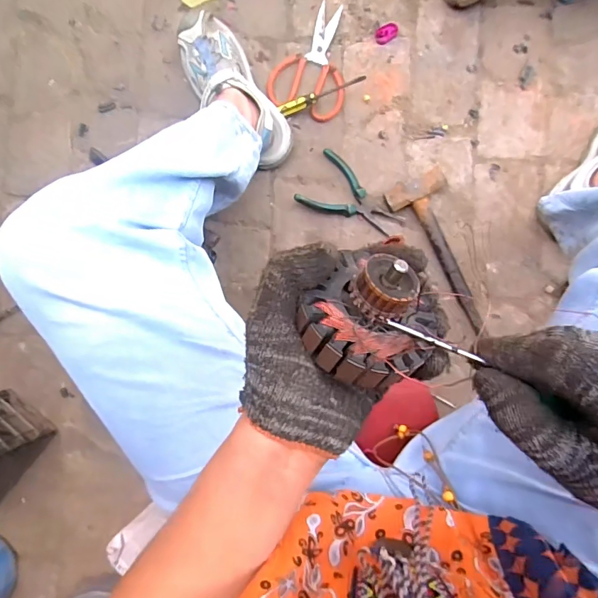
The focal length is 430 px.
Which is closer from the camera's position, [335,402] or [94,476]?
[335,402]

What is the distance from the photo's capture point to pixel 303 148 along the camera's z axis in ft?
2.481

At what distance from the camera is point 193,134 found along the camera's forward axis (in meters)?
0.569

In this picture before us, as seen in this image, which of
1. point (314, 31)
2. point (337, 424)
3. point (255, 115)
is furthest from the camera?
point (314, 31)

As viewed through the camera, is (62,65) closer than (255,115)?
No

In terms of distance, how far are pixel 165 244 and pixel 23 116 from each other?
56.1 cm

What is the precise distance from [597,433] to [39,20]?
38.08 inches

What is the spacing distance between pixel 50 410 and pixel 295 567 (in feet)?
2.145

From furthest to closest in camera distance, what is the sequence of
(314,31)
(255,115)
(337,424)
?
(314,31) → (255,115) → (337,424)

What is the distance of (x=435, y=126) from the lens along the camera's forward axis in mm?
763

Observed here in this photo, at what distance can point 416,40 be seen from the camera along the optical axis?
2.477 ft

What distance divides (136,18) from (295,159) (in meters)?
0.364

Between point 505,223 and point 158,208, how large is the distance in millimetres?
595

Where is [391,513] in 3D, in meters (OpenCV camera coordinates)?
(0.077, 0.179, 0.363)

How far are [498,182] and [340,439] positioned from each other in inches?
25.86

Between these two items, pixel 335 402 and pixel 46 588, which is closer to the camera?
pixel 335 402

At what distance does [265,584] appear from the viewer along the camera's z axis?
249mm

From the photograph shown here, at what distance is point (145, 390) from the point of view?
14.92 inches

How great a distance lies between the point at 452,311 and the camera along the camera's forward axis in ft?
2.446

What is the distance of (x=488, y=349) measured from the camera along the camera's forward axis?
22.9 cm

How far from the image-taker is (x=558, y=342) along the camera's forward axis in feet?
0.682

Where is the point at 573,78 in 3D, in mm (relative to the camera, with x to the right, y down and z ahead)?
(473, -380, 748)

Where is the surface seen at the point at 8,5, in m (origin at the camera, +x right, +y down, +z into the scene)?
(-0.494, -0.500, 0.740)
